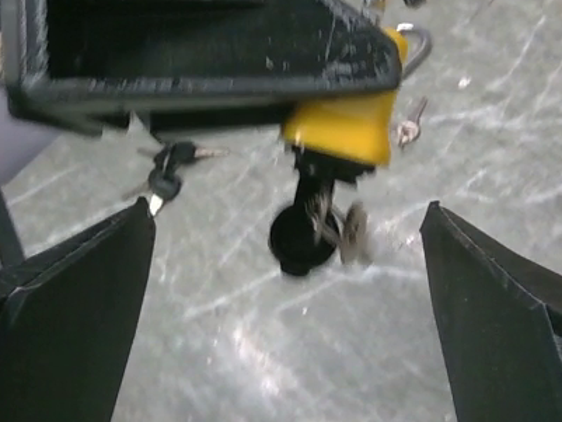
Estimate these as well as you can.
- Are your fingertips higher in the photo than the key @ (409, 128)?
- No.
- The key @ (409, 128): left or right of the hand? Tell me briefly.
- It's right for the key @ (409, 128).
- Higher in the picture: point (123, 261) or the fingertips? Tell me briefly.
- In the picture, the fingertips appear higher than point (123, 261).
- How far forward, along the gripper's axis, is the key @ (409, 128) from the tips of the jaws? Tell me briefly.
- Something like 23.7 cm.
